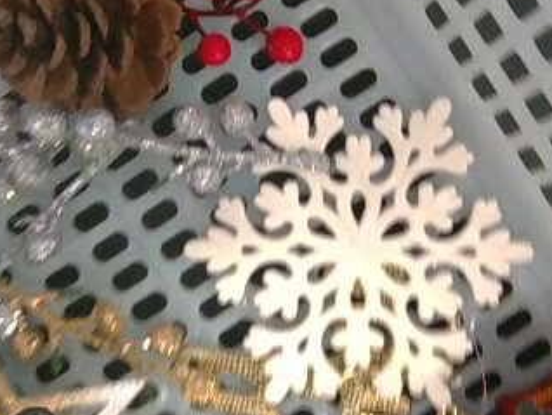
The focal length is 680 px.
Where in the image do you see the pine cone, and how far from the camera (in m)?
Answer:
[75, 30], 0.146 meters
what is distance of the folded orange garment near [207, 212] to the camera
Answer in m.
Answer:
no folded orange garment visible
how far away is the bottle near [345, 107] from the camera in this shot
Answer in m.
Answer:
no bottle in view
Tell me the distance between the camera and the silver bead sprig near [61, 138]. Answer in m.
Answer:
0.160 meters
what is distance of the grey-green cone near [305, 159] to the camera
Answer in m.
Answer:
not in the image
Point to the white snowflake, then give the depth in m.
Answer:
[356, 245], 0.176 meters
